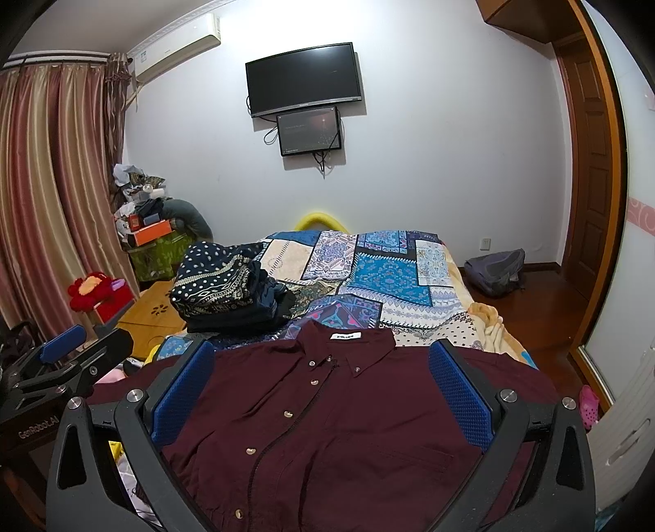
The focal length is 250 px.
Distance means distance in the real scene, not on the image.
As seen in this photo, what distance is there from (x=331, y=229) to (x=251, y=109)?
1031 mm

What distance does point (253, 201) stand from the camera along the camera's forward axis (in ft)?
5.802

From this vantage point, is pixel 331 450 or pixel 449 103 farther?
pixel 449 103

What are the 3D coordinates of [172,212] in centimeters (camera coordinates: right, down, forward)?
(-105.2, -42.4, 155.7)

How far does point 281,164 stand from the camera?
1.625 m

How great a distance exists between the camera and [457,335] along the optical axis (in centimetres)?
44.1

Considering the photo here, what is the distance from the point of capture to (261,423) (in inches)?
12.25

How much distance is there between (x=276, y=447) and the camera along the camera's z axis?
0.247m

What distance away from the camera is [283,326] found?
645mm

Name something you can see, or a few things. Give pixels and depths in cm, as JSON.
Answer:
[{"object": "grey backpack", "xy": [498, 272], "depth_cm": 136.4}, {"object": "green bin", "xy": [160, 254], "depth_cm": 151.6}]

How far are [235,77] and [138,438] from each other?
6.710 feet

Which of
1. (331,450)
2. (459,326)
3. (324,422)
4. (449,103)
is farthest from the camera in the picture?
(449,103)

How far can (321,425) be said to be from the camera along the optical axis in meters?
0.303

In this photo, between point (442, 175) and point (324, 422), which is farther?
point (442, 175)

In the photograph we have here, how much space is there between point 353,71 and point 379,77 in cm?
18.1

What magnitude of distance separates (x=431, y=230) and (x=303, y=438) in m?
1.698

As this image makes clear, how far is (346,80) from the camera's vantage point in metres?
1.259

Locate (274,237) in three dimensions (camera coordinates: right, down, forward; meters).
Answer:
(-0.184, -0.142, 1.033)
